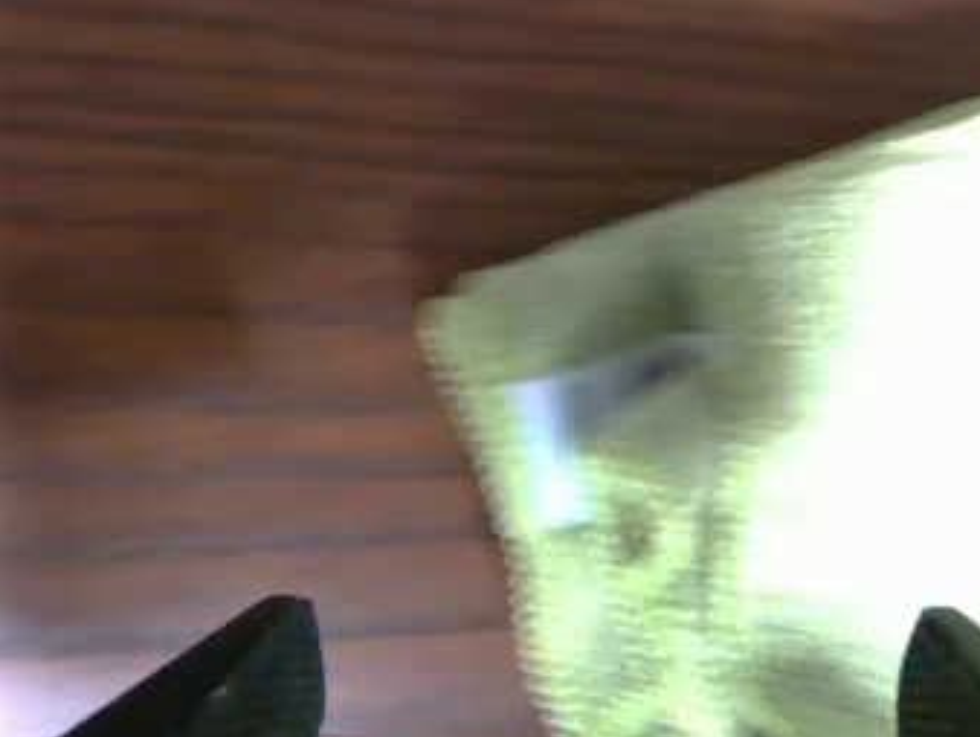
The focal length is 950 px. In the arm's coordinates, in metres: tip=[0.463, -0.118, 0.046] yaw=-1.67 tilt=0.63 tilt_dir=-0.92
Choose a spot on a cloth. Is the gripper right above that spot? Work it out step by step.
Cloth: at (966, 416)
Where the gripper would land: (427, 521)
Offset right in the image ≈ 0.084 m
Offset up in the image ≈ 0.015 m
Image right, in the arm's axes = (cos(yaw), sin(yaw)) = (cos(-1.67), sin(-1.67)) = (-0.099, -0.995)
Image up, in the arm's axes = (-sin(yaw), cos(yaw)) = (0.995, -0.099)
Move = offset right · image right + offset up · image up = 0.084 · (-0.099, -0.995) + 0.015 · (0.995, -0.099) = (0.007, -0.085) m
Goal = tip + move = (0.463, -0.118) + (0.007, -0.085) = (0.470, -0.203) m
Distance to move = √(0.007² + (-0.085)²) = 0.085 m
Lined up (within 0.02 m)? 0.085 ≥ 0.02, so no
